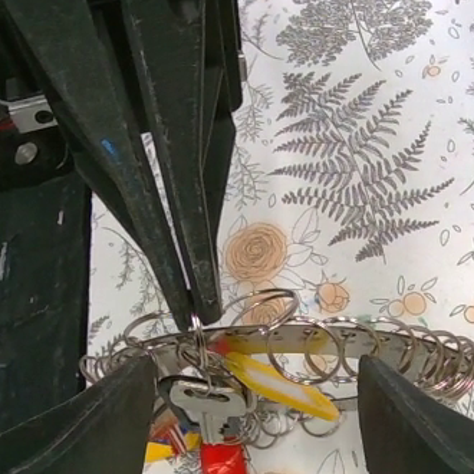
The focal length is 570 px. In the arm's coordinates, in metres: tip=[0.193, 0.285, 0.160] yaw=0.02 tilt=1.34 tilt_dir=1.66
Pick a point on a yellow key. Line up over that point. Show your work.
Yellow key: pixel (260, 377)
Spot straight below the gripper: (281, 396)
Error right in the picture ≈ -0.005 m
Error up in the picture ≈ 0.004 m
Picture right, in the arm's axes = (cos(yaw), sin(yaw)) = (cos(0.02), sin(0.02)) = (1.000, 0.020)
Picture up, in the arm's axes = (-sin(yaw), cos(yaw)) = (-0.020, 1.000)
Move = error right × picture right + error up × picture up = -0.005 × (1.000, 0.020) + 0.004 × (-0.020, 1.000) = (-0.005, 0.004) m
New position = tip + move = (0.193, 0.285) + (-0.005, 0.004) = (0.188, 0.289) m
Length of the move = √((-0.005)² + 0.004²) = 0.006 m
Already lined up (within 0.02 m)? 0.006 < 0.02, so yes
